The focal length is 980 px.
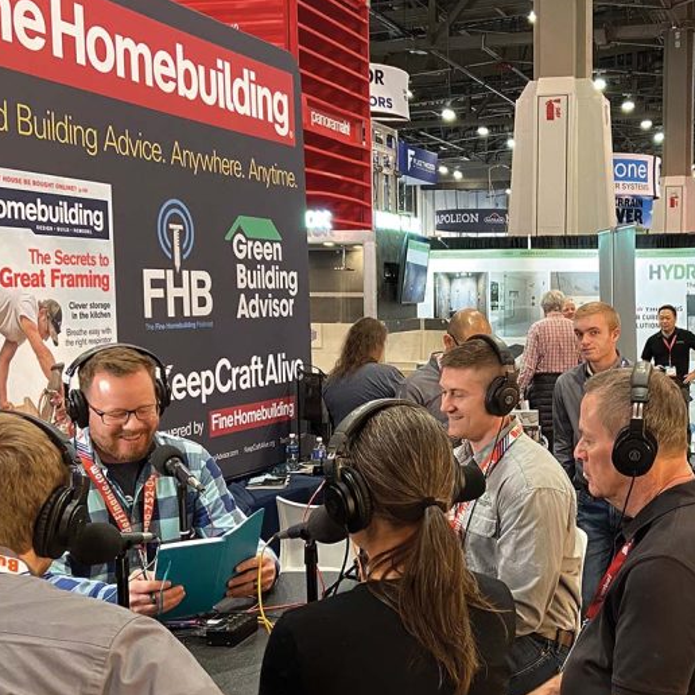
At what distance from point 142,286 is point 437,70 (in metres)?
16.2

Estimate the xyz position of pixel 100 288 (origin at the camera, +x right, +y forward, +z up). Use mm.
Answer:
(-804, 3198, 190)

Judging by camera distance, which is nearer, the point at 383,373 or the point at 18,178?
the point at 18,178

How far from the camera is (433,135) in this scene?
998 inches

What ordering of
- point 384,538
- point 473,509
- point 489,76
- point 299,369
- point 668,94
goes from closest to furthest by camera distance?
point 384,538 → point 473,509 → point 299,369 → point 668,94 → point 489,76

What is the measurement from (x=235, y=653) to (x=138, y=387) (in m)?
0.80

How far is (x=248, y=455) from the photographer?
416 cm

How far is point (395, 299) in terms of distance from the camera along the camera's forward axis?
7.80 m

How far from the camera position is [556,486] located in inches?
96.8

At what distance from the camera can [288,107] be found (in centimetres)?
439

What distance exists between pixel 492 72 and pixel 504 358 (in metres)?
18.1

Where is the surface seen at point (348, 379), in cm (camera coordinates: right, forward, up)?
(0, 508, -17)

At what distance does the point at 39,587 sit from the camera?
1.23 meters

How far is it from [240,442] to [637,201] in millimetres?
12273

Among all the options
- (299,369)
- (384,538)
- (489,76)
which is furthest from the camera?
(489,76)

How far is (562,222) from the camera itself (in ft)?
30.2

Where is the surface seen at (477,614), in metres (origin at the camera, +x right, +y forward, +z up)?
(0.20, 1.51, -0.42)

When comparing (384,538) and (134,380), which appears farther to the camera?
(134,380)

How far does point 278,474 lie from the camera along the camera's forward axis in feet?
14.1

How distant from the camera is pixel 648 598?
175 centimetres

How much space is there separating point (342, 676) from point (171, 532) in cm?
141

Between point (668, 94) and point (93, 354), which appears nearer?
point (93, 354)

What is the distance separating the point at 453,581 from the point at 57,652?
0.60m
